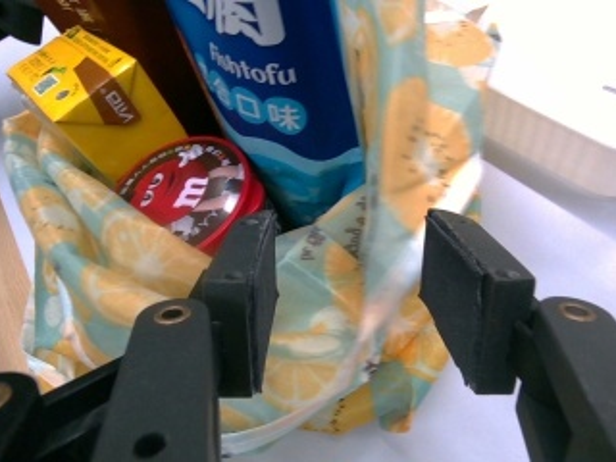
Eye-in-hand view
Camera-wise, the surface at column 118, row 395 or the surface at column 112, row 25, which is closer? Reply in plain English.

The surface at column 118, row 395, by the look of it.

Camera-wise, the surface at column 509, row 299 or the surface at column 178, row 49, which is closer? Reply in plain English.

The surface at column 509, row 299, by the look of it.

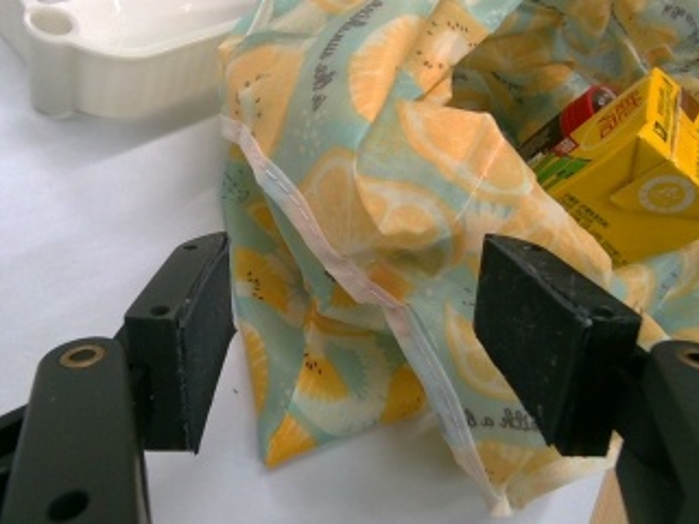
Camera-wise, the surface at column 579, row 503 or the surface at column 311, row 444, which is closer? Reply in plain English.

The surface at column 311, row 444, by the look of it.

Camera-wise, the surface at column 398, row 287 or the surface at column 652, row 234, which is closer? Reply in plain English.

The surface at column 398, row 287, by the look of it.

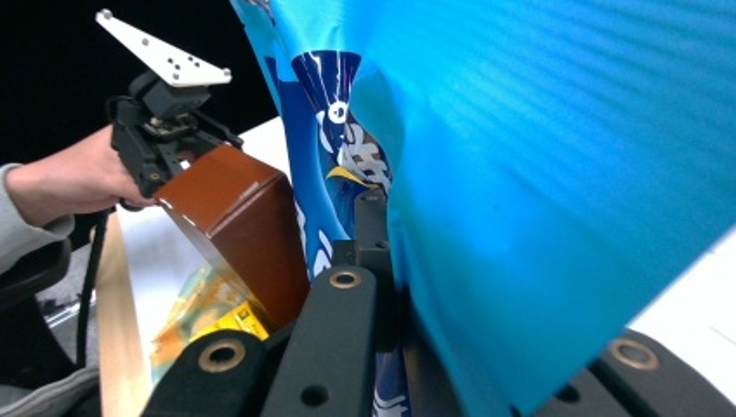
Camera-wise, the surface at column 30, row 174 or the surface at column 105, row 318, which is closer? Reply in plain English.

The surface at column 30, row 174, by the look of it.

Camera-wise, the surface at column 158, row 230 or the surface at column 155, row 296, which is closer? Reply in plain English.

The surface at column 155, row 296, by the look of it.

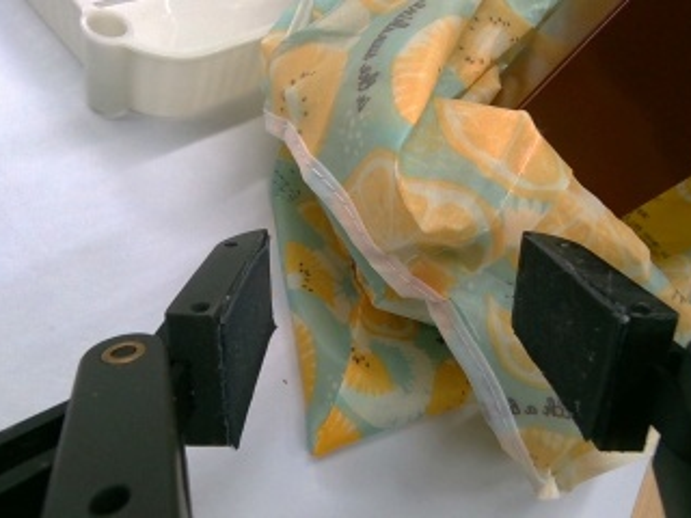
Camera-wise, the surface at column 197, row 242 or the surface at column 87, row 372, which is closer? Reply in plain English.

The surface at column 87, row 372, by the look of it.

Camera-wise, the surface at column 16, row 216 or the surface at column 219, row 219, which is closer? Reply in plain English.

The surface at column 16, row 216, by the look of it.

